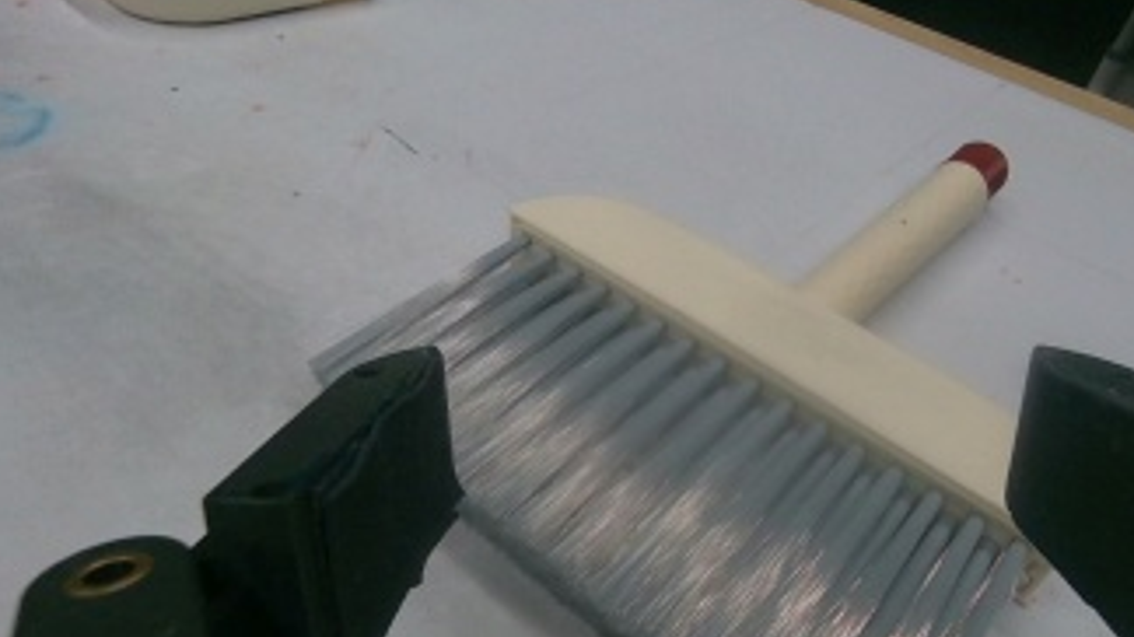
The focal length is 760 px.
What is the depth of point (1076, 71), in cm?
149.7
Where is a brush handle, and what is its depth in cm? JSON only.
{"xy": [890, 250], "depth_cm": 22.9}
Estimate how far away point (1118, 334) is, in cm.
25.2
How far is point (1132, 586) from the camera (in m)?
0.077
